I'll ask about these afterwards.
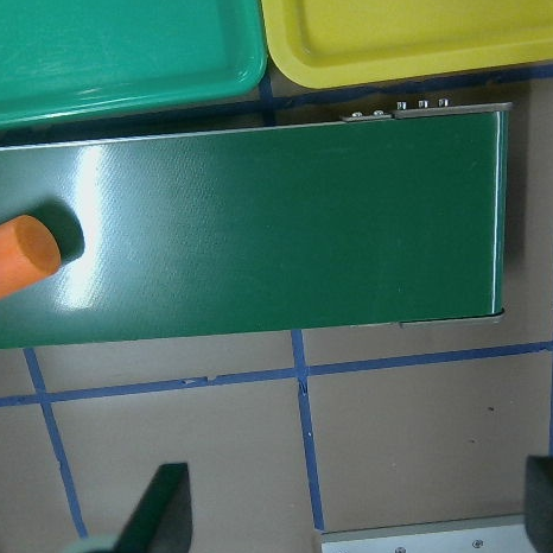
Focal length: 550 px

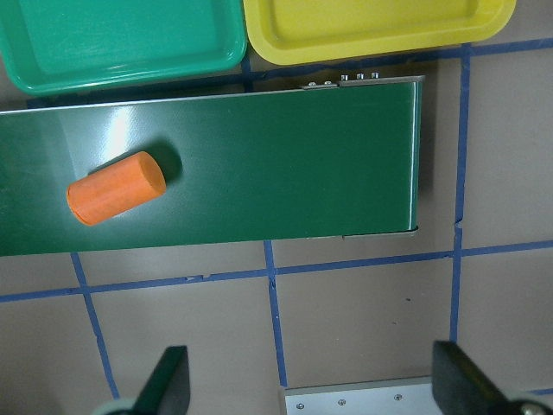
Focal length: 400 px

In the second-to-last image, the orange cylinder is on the left.
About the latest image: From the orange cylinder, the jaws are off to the right as seen in the photo.
